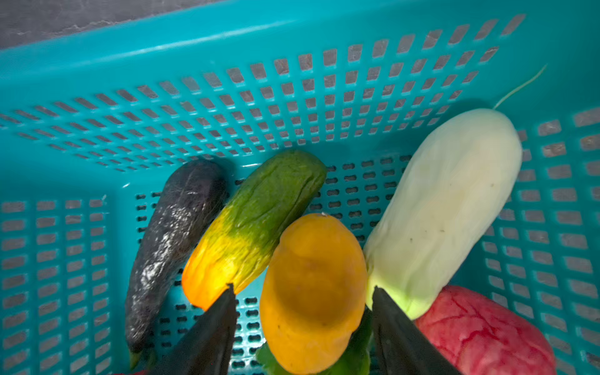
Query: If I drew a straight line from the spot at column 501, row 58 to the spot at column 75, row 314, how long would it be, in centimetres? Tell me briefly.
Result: roughly 29.5 cm
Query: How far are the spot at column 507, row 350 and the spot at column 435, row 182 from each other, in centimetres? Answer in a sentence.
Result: It comes to 7.9 cm.
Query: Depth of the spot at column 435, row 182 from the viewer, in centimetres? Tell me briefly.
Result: About 11.5 cm.
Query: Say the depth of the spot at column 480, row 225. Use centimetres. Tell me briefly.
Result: Maybe 11.2 cm.
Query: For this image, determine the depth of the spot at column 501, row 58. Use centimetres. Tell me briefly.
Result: 9.6 cm, roughly.
